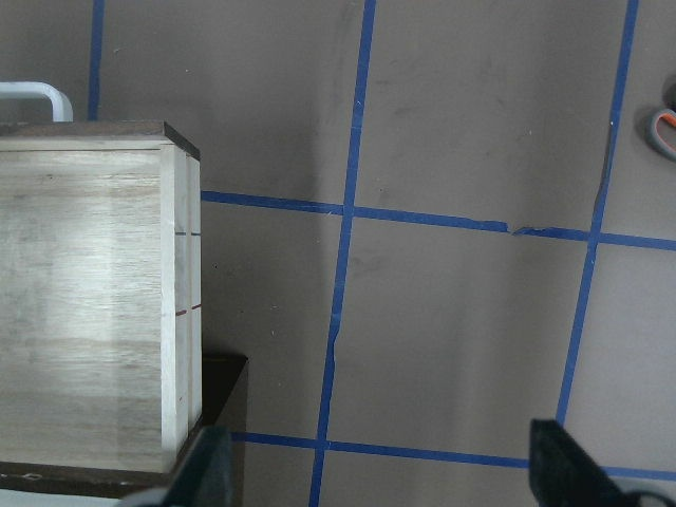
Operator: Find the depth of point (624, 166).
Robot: ~46.2 cm
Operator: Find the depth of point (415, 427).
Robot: ~49.8 cm
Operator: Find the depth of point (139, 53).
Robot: ~44.3 cm
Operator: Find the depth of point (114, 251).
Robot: ~35.6 cm
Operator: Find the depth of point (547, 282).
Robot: ~47.8 cm
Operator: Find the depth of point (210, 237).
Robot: ~46.8 cm
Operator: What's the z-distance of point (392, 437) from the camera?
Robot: ~50.0 cm
